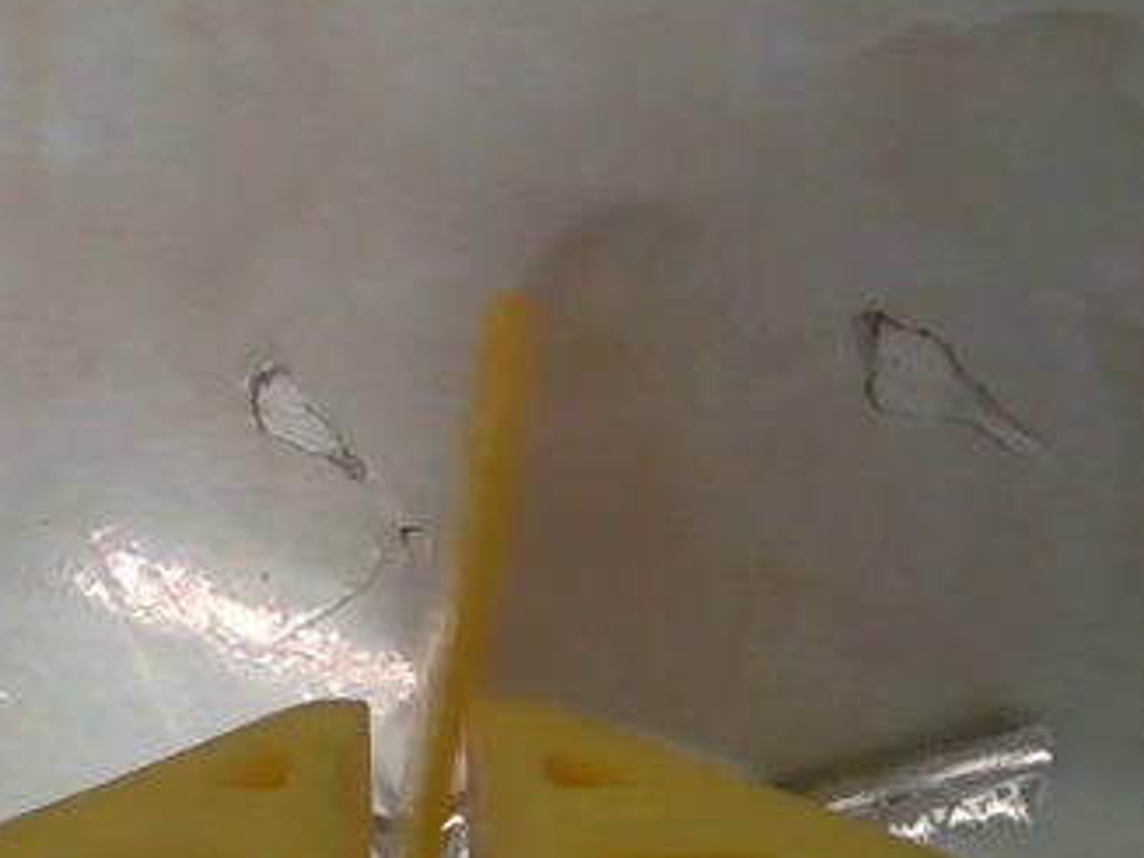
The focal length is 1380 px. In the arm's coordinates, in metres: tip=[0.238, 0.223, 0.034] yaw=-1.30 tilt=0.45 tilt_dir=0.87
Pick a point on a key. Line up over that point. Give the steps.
Key: at (488, 506)
Where the gripper would land: (498, 632)
Gap right in the image ~ -0.001 m
Gap up in the image ~ 0.011 m
Image right, in the arm's axes = (cos(yaw), sin(yaw)) = (cos(-1.30), sin(-1.30)) = (0.267, -0.964)
Image up, in the arm's axes = (-sin(yaw), cos(yaw)) = (0.964, 0.267)
Move = gap right * image right + gap up * image up = -0.001 * (0.267, -0.964) + 0.011 * (0.964, 0.267) = (0.010, 0.004) m
Goal = tip + move = (0.238, 0.223) + (0.010, 0.004) = (0.248, 0.227) m
Length of the move = sqrt(0.010**2 + 0.004**2) = 0.011 m
Already lined up (within 0.02 m)? 0.011 < 0.02, so yes
